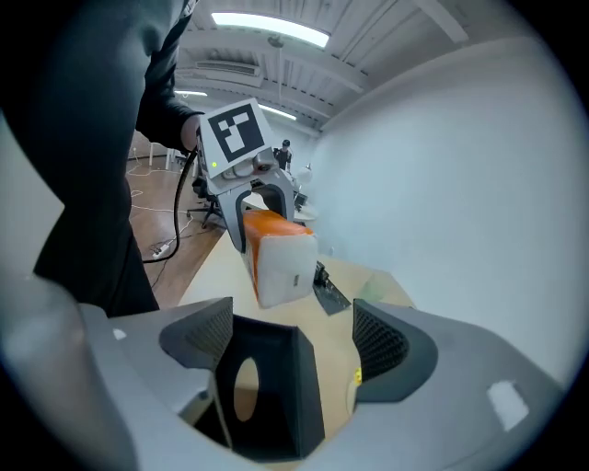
From where the camera is, is the surface at x=223, y=292 the more distant one compared to the surface at x=187, y=266?
Answer: No.
How far is the surface at x=360, y=249 from the surface at x=244, y=121 (millimetres)?
Answer: It comes to 1254mm.
When you look at this photo, can you tell me which of the two, the surface at x=358, y=141 or the surface at x=336, y=148, is positioned farther away from the camera that took it?
Answer: That's the surface at x=336, y=148.
Measured from the camera, is the surface at x=244, y=121 farther than the surface at x=360, y=249?
Answer: No.
What depth would a depth sensor at the camera report for the surface at x=410, y=236 (millimetres)?
Answer: 733mm.
how far between the surface at x=336, y=148 and the surface at x=223, y=292
I need it in millimetres.
Answer: Estimated: 2633mm.
